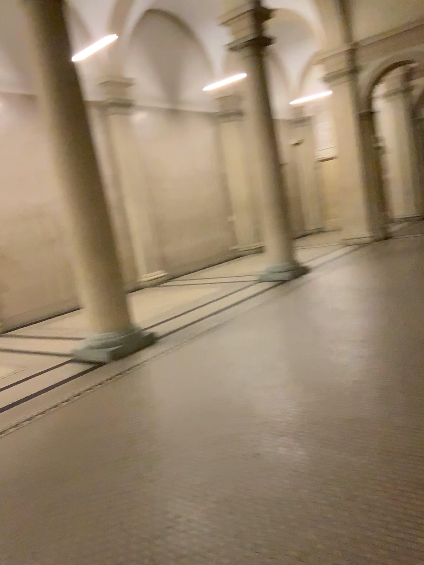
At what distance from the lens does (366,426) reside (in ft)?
9.15

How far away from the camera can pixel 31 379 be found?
4895mm

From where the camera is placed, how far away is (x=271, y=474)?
97.1 inches

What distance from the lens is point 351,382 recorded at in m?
3.46

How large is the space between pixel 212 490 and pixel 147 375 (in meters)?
2.19

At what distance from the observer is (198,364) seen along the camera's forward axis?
4574 mm

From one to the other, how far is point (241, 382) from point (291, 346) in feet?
2.80

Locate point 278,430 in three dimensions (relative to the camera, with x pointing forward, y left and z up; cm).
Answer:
(293, -42, -96)

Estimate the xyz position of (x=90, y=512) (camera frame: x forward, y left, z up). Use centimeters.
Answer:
(243, 62, -122)

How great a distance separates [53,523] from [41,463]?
732 millimetres

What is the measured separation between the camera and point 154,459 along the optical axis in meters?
2.85

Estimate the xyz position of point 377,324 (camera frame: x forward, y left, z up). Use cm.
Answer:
(466, -165, -48)

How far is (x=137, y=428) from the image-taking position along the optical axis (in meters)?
3.34

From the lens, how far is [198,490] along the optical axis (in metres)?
2.45

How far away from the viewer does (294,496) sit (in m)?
2.25

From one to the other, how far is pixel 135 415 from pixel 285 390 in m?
1.16
